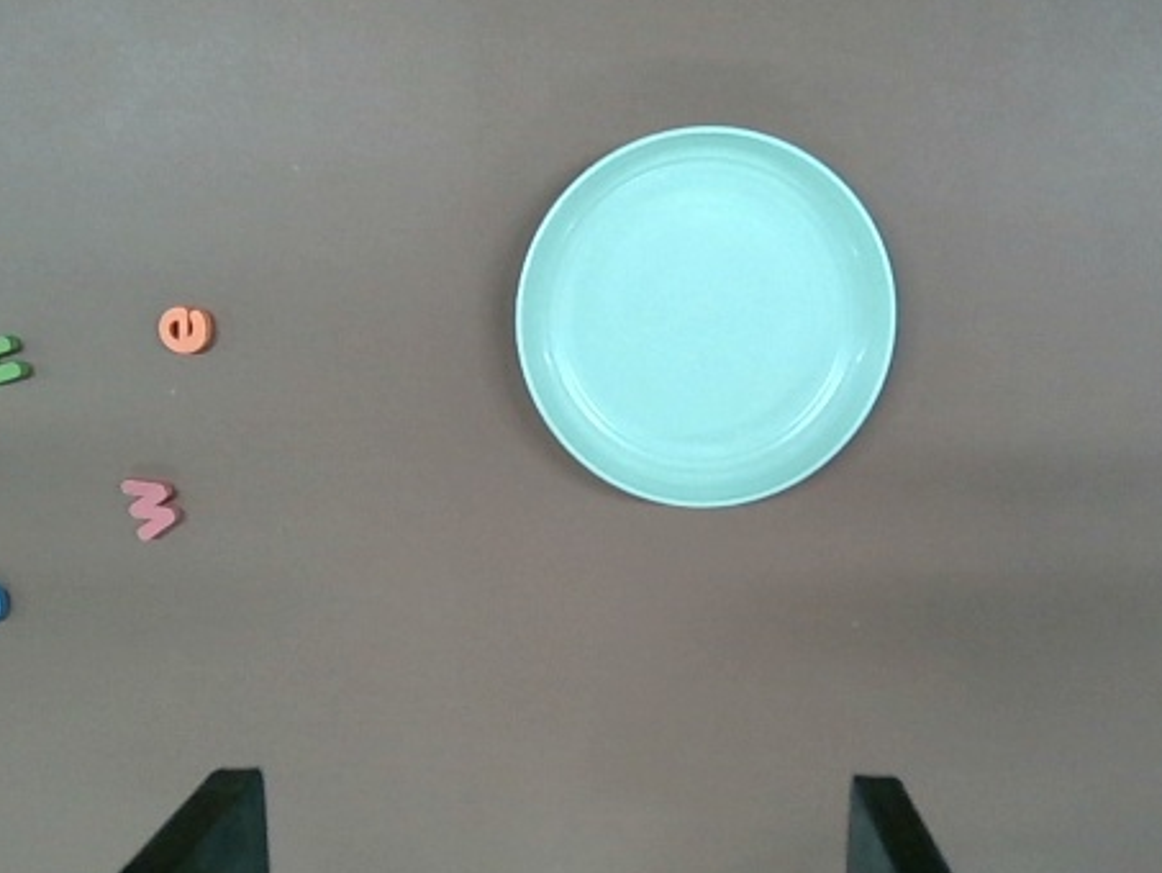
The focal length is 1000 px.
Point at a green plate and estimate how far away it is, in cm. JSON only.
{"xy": [706, 319], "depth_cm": 53.7}
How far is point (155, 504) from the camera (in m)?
0.55
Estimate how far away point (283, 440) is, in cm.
55.2
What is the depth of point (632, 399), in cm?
54.4
